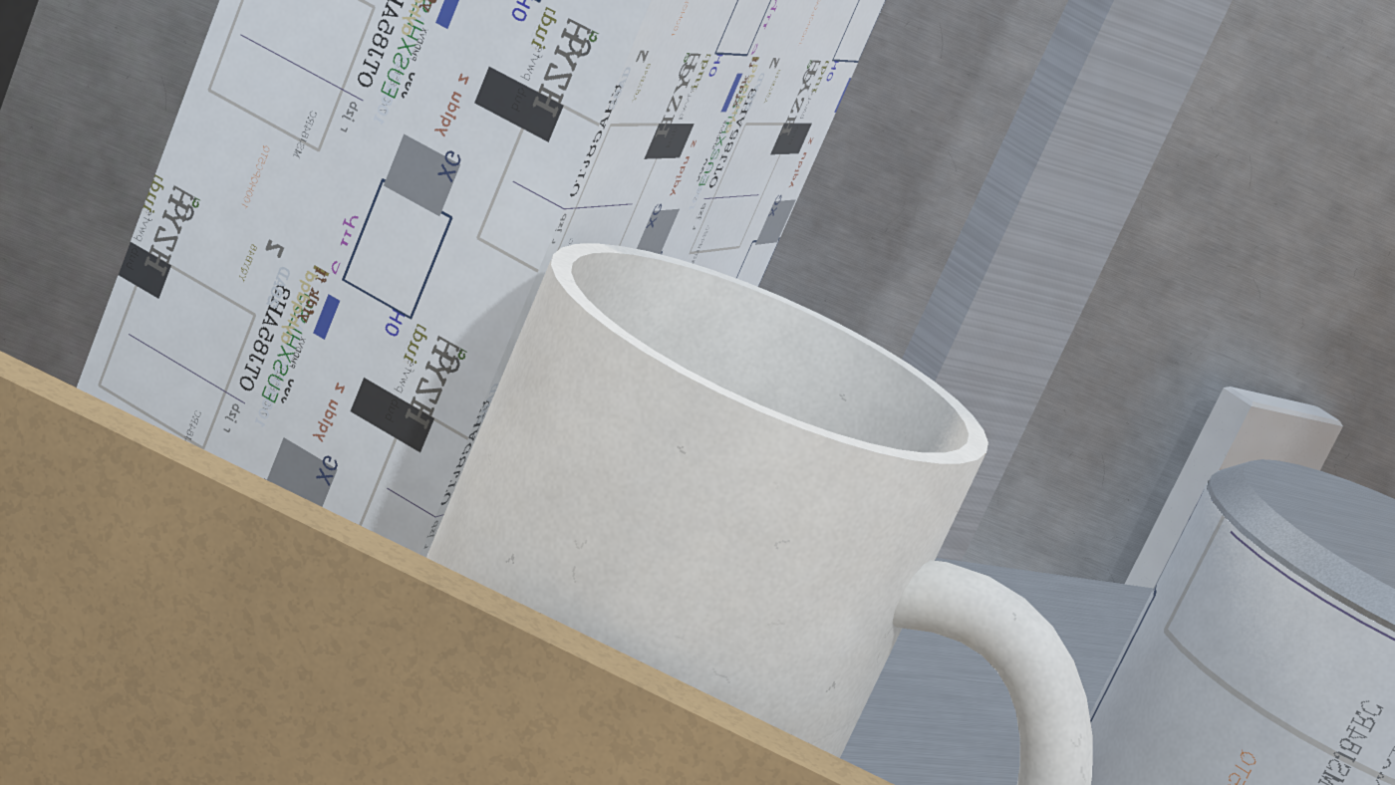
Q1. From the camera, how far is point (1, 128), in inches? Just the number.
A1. 103.8

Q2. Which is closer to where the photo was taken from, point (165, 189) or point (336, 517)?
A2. point (336, 517)

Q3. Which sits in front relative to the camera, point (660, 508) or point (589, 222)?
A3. point (660, 508)

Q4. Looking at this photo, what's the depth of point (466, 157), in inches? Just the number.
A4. 15.2

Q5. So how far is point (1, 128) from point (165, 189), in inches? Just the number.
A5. 91.6

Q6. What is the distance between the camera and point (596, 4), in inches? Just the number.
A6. 14.8

